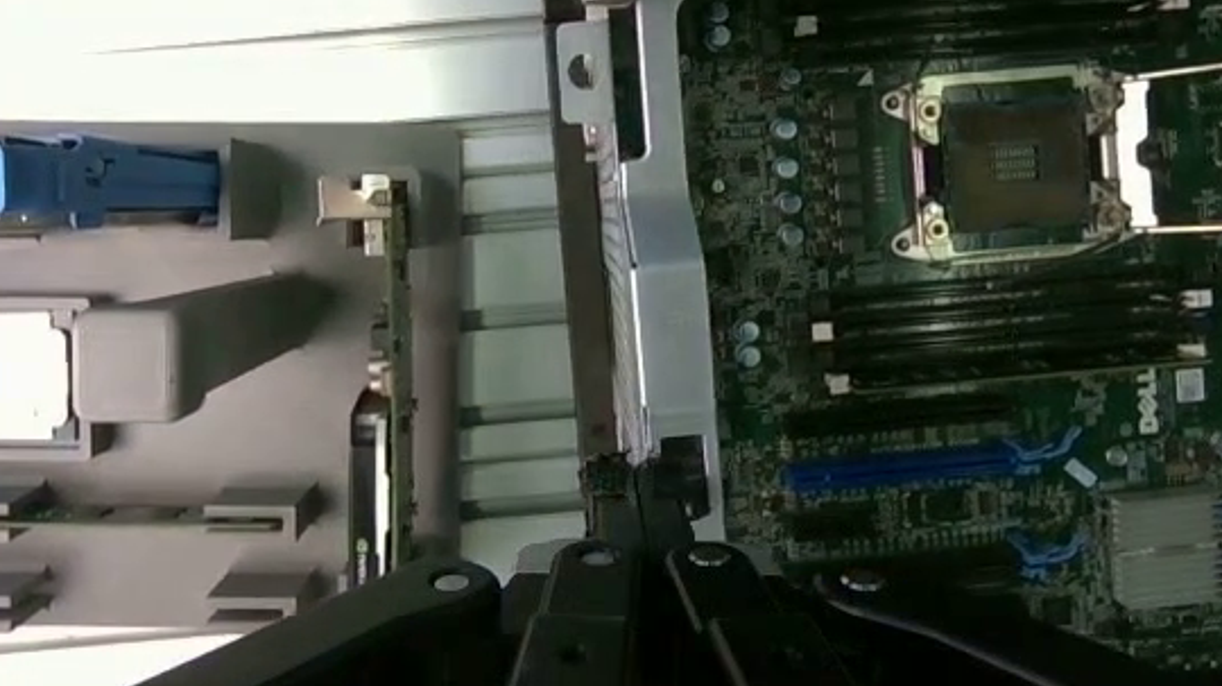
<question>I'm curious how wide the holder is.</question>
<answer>Roughly 2.7 cm.</answer>
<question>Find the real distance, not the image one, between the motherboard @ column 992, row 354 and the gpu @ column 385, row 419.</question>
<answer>Roughly 23.4 cm.</answer>
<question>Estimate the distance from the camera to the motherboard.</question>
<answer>Roughly 35.1 cm.</answer>
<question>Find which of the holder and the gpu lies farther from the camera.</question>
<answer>The gpu.</answer>
